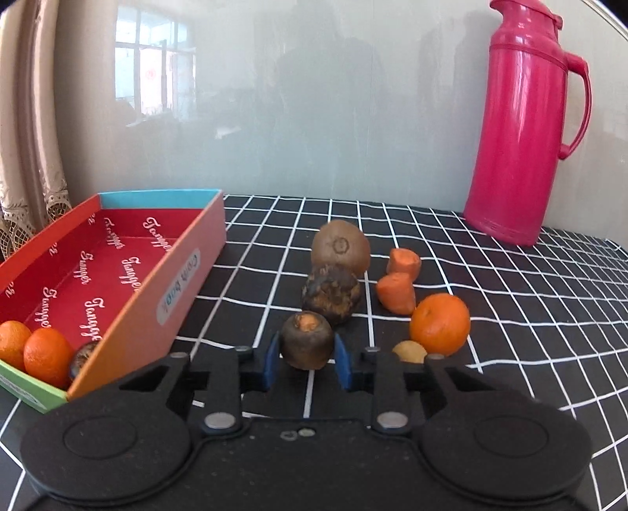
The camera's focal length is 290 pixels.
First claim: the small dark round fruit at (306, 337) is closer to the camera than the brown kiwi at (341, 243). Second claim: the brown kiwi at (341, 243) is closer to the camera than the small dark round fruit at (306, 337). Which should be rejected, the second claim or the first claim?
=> The second claim.
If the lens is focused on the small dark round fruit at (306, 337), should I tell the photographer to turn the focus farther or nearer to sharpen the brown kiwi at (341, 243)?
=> Farther.
